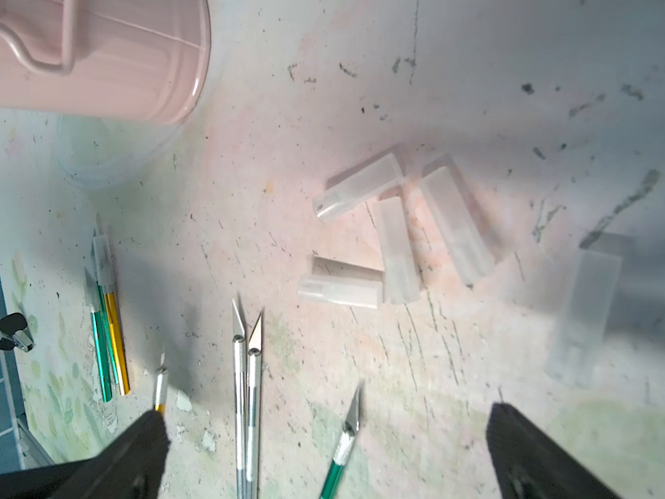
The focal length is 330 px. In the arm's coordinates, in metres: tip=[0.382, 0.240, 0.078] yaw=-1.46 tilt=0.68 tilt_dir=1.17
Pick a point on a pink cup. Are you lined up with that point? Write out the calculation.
Pink cup: pixel (46, 25)
Going straight down, the gripper lands at: (407, 332)
Offset right in the image ≈ -0.116 m
Offset up in the image ≈ 0.117 m
Image right, in the arm's axes = (cos(yaw), sin(yaw)) = (cos(-1.46), sin(-1.46)) = (0.111, -0.994)
Image up, in the arm's axes = (-sin(yaw), cos(yaw)) = (0.994, 0.111)
Move = offset right × image right + offset up × image up = -0.116 × (0.111, -0.994) + 0.117 × (0.994, 0.111) = (0.103, 0.128) m
New position = tip + move = (0.382, 0.240) + (0.103, 0.128) = (0.485, 0.368) m
Distance to move = √(0.103² + 0.128²) = 0.164 m
Lined up (within 0.02 m)? 0.164 ≥ 0.02, so no
